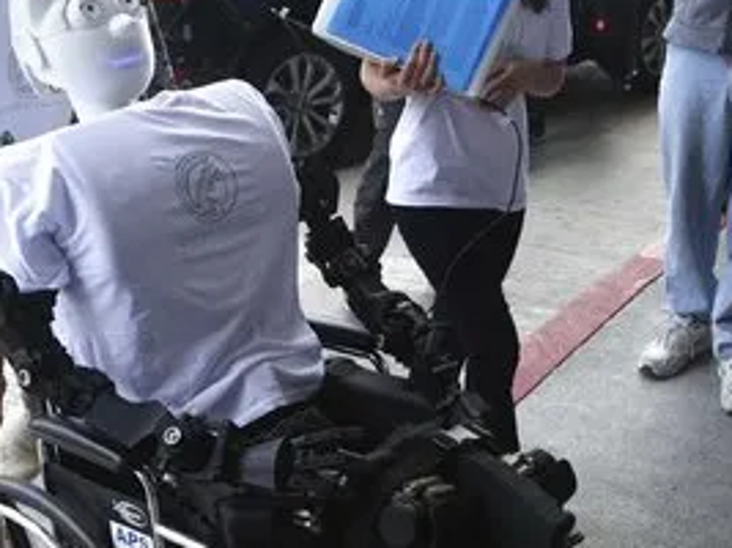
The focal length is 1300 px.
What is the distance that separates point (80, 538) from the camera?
2.01 m

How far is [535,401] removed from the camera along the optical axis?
3964 millimetres

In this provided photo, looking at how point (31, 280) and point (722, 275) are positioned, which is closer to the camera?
point (31, 280)

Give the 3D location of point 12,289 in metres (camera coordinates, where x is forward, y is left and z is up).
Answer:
(1.92, 0.53, -0.02)

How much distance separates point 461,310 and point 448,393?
842 mm

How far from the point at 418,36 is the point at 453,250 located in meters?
0.53

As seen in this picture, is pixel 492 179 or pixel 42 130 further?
pixel 492 179

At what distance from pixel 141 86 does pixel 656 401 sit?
2308mm

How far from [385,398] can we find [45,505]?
0.59 meters

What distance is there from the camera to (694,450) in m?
3.67

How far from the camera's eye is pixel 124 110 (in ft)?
6.67

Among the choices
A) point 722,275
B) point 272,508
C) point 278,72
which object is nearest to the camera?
point 272,508

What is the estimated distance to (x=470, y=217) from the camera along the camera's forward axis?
3061mm

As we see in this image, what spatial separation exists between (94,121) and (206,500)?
605mm

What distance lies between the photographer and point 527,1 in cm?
306

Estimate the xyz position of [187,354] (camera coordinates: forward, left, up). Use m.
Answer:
(2.06, 0.29, -0.13)

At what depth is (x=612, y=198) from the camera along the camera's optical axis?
5.97m

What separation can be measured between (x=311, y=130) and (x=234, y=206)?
14.6ft

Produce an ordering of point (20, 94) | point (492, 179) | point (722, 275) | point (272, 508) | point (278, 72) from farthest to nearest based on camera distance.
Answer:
point (278, 72)
point (722, 275)
point (492, 179)
point (20, 94)
point (272, 508)

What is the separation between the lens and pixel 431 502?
6.01 ft

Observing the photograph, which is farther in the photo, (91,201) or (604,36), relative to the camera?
(604,36)

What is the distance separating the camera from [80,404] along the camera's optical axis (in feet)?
6.64

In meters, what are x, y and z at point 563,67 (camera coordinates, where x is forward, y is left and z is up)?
(3.21, -0.47, 0.49)
